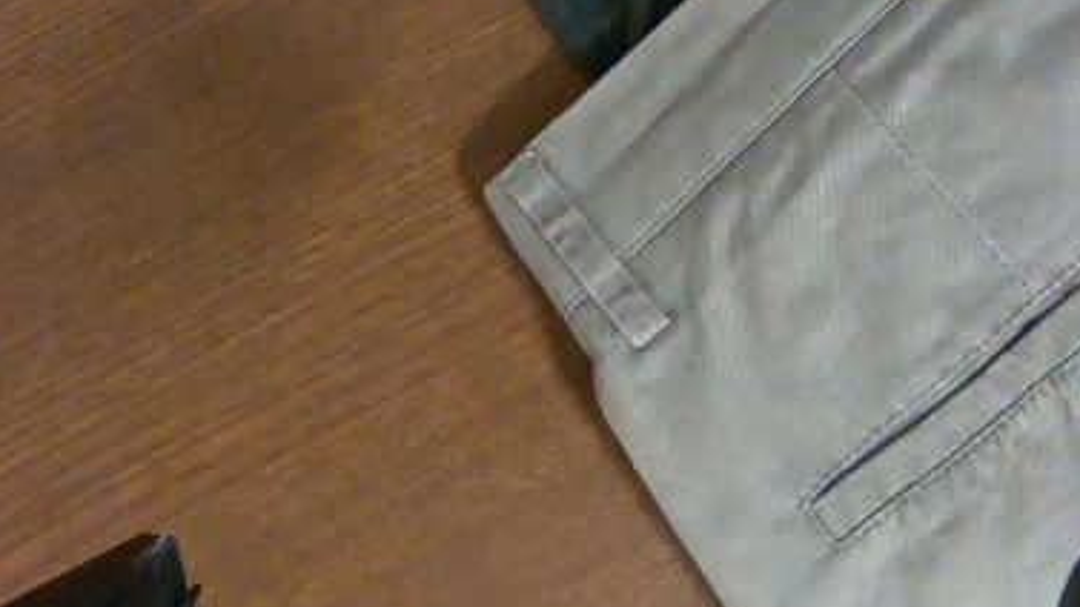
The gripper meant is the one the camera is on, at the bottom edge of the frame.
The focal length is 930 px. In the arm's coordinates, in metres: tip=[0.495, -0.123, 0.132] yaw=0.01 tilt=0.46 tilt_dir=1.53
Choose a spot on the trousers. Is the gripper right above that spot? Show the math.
Trousers: pixel (1029, 224)
Spot straight below the gripper: (613, 413)
Error right in the image ≈ 0.090 m
Error up in the image ≈ 0.044 m
Image right, in the arm's axes = (cos(yaw), sin(yaw)) = (cos(0.01), sin(0.01)) = (1.000, 0.010)
Image up, in the arm's axes = (-sin(yaw), cos(yaw)) = (-0.010, 1.000)
Move = error right × image right + error up × image up = 0.090 × (1.000, 0.010) + 0.044 × (-0.010, 1.000) = (0.090, 0.045) m
Target = tip + move = (0.495, -0.123) + (0.090, 0.045) = (0.585, -0.078) m
Length of the move = √(0.090² + 0.045²) = 0.101 m
Lined up (within 0.02 m)? 0.101 ≥ 0.02, so no
